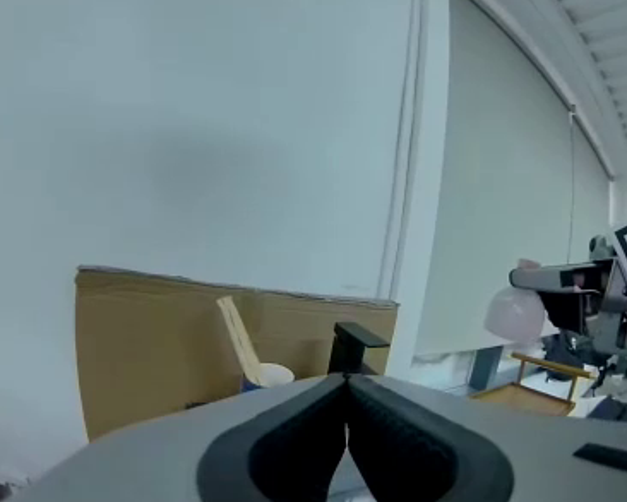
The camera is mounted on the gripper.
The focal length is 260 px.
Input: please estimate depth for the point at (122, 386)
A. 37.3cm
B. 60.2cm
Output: A.
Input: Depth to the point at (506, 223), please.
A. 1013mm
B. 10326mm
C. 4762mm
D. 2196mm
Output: A.
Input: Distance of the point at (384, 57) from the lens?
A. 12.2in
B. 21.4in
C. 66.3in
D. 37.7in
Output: B.
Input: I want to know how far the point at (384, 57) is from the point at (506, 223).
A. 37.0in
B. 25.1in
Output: A.
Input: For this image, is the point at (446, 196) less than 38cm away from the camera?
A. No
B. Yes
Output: A.
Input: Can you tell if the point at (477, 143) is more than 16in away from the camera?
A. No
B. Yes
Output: B.
